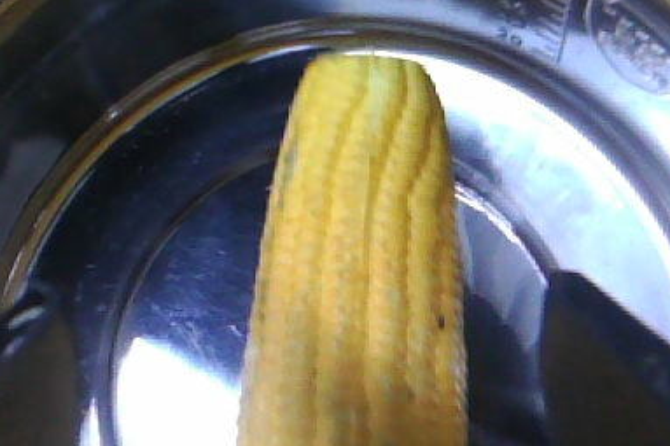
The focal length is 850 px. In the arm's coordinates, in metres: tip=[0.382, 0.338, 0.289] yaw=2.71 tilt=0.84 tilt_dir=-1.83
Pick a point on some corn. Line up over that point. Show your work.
Corn: pixel (355, 317)
Going straight down, the gripper lands at: (361, 395)
Error right in the image ≈ 0.000 m
Error up in the image ≈ 0.015 m
Image right, in the arm's axes = (cos(yaw), sin(yaw)) = (cos(2.71), sin(2.71)) = (-0.908, 0.418)
Image up, in the arm's axes = (-sin(yaw), cos(yaw)) = (-0.418, -0.908)
Move = error right × image right + error up × image up = 0.000 × (-0.908, 0.418) + 0.015 × (-0.418, -0.908) = (-0.006, -0.014) m
Goal = tip + move = (0.382, 0.338) + (-0.006, -0.014) = (0.376, 0.324) m
Length of the move = √((-0.006)² + (-0.014)²) = 0.015 m
Already lined up (within 0.02 m)? 0.015 < 0.02, so yes
